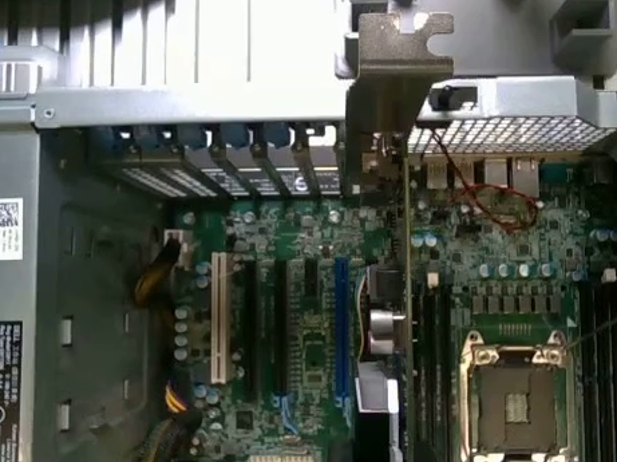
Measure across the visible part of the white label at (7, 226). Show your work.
Actual span ≈ 2.6 cm
Endpoints: (7, 198), (7, 260)
Span in the image = 260 - 198 = 62 px
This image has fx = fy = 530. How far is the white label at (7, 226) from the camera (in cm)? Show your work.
Depth = focal length * actual span / span in the image = 530 * 2.6 / 62 = 22.2 cm
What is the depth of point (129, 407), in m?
0.306
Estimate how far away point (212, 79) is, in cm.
39.1
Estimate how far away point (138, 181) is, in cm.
30.1
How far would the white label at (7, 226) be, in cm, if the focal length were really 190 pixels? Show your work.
Depth = focal length * actual span / span in the image = 190 * 2.6 / 62 = 8.0 cm
